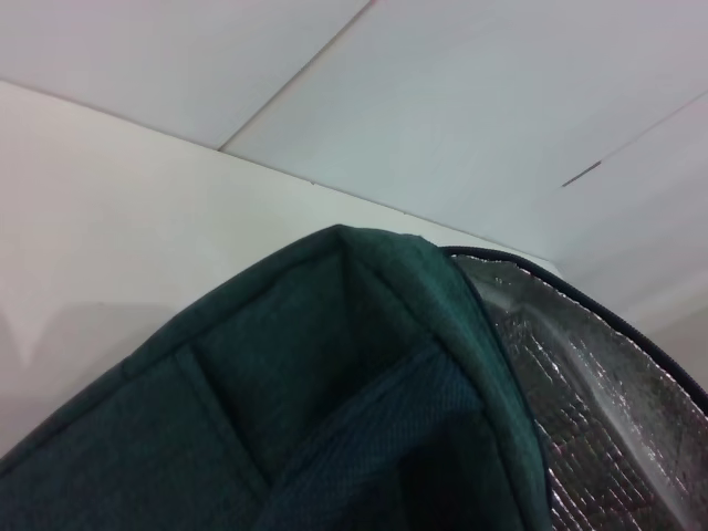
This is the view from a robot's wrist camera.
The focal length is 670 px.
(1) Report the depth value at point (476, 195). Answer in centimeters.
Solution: 64.1 cm
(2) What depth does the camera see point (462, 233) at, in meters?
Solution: 0.708 m
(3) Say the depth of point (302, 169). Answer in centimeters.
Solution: 50.5 cm
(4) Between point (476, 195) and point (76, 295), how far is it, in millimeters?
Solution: 419 mm
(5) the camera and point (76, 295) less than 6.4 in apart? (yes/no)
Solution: No
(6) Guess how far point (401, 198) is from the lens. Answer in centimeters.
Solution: 59.5 cm
